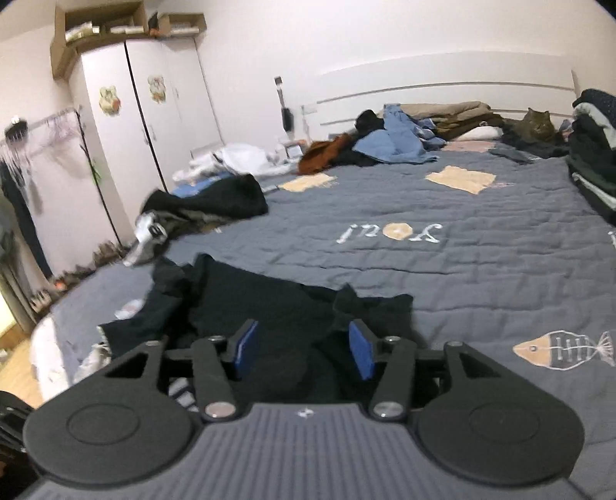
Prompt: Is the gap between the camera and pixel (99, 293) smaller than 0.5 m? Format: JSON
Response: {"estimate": false}

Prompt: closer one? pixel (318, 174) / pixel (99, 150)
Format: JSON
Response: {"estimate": "pixel (318, 174)"}

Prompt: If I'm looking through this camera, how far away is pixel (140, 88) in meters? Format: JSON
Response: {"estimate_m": 1.7}

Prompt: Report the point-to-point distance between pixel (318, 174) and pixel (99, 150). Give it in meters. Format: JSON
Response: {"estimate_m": 1.7}

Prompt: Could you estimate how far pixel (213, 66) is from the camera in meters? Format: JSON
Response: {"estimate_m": 2.1}

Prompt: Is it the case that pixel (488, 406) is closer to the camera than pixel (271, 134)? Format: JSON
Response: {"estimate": true}

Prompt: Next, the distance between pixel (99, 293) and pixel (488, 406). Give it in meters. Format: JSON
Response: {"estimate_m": 0.8}

